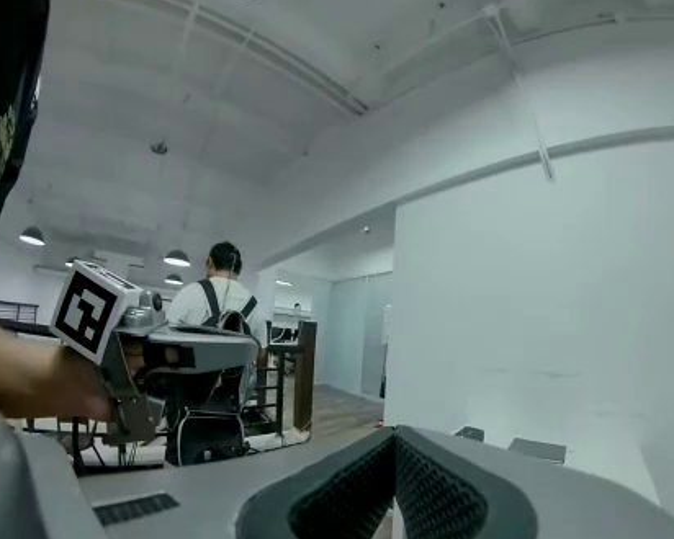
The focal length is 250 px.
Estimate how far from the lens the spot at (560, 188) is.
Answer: 0.87 m
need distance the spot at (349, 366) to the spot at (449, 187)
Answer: 4.15 m
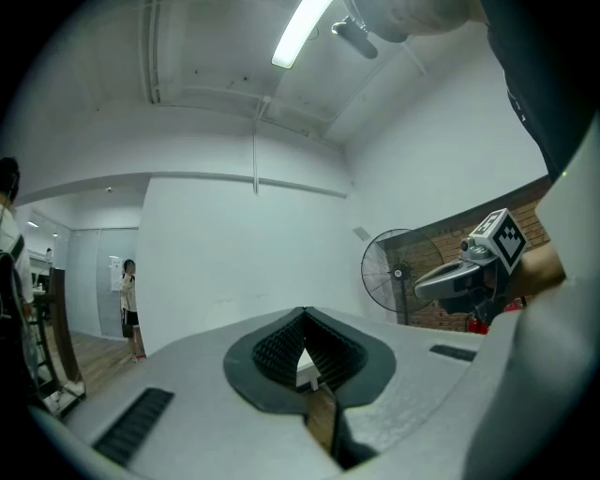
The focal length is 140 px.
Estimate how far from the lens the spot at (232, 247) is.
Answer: 1.11 m
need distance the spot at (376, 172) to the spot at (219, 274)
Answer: 2.12 m
